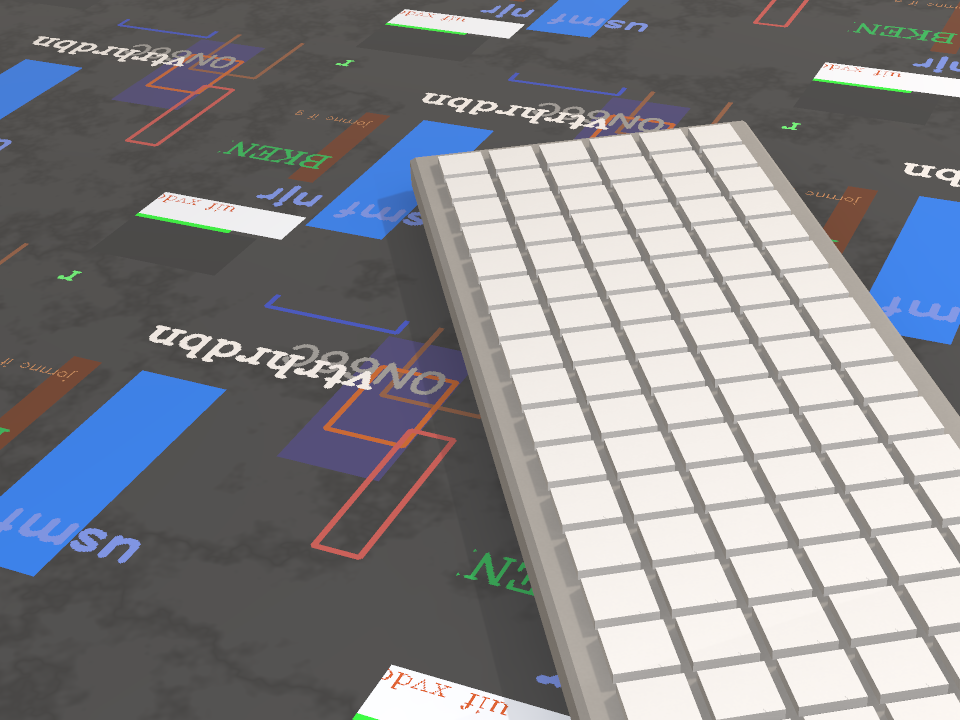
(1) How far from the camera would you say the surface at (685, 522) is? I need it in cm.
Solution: 43.7
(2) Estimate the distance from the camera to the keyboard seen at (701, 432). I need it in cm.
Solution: 47.0
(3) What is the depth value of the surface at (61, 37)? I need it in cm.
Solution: 79.3
